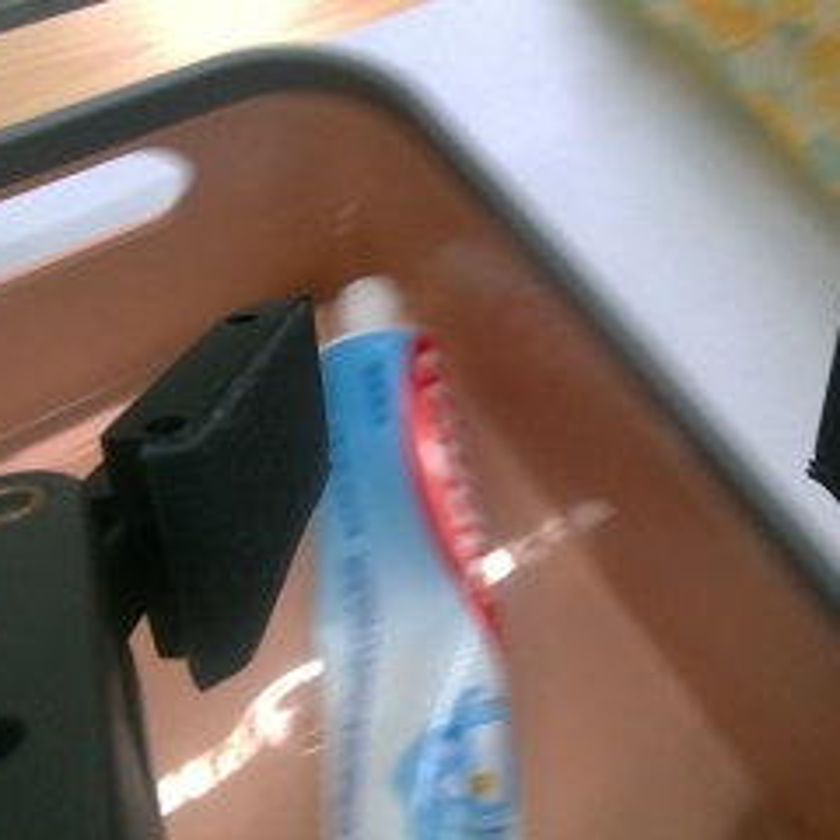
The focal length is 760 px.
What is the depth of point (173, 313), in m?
0.229
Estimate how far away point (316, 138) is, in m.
0.203
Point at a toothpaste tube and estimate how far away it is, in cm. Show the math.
Location: (397, 593)
Opposite edges: (318, 568), (479, 557)
Apparent span = √((479 − 318)² + (568 − 557)²) = 161 px
Actual span ≈ 4.2 cm
Distance = focal length × actual span ÷ apparent span = 760 × 4.2 ÷ 161 = 19.8 cm
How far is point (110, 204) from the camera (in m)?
0.280
